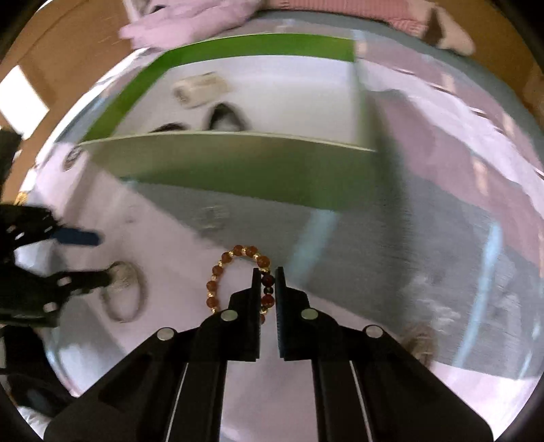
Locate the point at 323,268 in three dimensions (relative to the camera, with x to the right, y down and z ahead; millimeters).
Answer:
(38, 33, 140)

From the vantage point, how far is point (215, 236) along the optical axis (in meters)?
0.160

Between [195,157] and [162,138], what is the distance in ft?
0.089

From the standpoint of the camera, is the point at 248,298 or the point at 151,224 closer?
the point at 248,298

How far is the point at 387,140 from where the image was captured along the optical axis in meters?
0.175

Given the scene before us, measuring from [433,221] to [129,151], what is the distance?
0.267 meters

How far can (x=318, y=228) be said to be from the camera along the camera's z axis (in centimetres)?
15.3

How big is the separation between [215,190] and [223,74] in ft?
0.660

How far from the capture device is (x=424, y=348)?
3.88 inches

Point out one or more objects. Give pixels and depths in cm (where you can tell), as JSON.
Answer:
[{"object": "brown bead bracelet", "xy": [217, 272]}, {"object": "green box", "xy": [238, 166], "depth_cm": 13.3}]

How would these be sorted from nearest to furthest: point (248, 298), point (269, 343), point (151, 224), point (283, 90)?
1. point (248, 298)
2. point (269, 343)
3. point (151, 224)
4. point (283, 90)

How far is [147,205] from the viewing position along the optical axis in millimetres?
181

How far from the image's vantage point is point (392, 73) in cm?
24.5

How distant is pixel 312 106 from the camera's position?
208mm

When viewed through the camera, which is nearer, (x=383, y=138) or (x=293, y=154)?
(x=293, y=154)

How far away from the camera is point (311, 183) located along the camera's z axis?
13.1 cm

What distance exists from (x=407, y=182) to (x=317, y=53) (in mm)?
188

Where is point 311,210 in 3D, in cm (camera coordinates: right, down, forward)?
(3.3, -0.8, 15.9)
